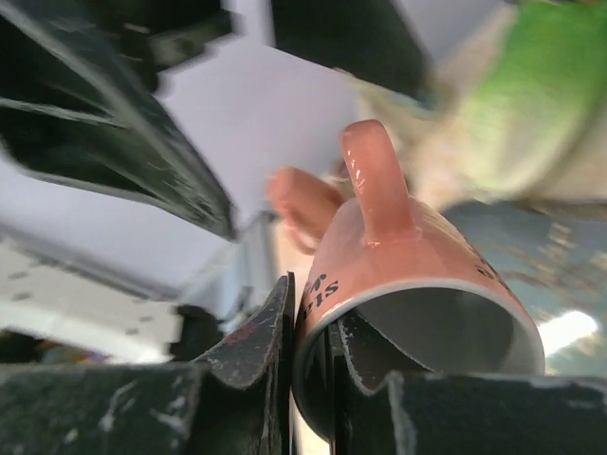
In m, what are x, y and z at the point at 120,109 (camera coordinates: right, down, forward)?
(-0.042, -0.027, 0.096)

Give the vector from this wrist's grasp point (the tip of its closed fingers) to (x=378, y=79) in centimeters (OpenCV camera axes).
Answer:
(2.6, -7.9, 1.0)

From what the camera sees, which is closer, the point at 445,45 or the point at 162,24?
the point at 162,24

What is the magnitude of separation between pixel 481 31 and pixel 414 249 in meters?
0.52

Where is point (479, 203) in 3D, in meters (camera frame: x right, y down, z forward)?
(0.173, -0.024, 0.394)

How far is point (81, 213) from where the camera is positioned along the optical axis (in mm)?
710

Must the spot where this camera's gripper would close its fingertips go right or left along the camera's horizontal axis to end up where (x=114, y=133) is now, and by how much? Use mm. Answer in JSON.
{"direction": "left", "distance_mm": 51}

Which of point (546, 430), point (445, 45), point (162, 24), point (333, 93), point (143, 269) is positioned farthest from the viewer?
point (143, 269)

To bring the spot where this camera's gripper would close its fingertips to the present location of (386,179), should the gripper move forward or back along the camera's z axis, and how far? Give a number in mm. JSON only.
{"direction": "back", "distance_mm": 34}

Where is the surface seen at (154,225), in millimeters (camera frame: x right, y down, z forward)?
(-267, -4, 750)

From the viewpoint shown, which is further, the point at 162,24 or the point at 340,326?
the point at 162,24

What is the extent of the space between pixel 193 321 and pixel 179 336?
0.03m

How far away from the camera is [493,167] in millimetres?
331

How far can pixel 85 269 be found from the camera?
774 mm

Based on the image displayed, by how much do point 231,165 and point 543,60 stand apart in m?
0.50

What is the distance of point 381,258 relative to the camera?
10.7 centimetres

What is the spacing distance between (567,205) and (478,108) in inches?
4.28

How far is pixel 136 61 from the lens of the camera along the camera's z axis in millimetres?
150

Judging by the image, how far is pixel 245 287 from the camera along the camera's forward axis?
66.2cm

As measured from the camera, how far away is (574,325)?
0.28 metres

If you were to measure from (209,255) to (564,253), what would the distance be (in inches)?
25.28

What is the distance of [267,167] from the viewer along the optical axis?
71.3 centimetres

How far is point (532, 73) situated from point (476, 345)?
27.2 cm

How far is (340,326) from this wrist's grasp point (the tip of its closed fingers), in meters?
0.05

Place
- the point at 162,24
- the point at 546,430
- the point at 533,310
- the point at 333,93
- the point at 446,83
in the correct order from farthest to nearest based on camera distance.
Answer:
1. the point at 333,93
2. the point at 446,83
3. the point at 533,310
4. the point at 162,24
5. the point at 546,430

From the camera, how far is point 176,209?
109 millimetres
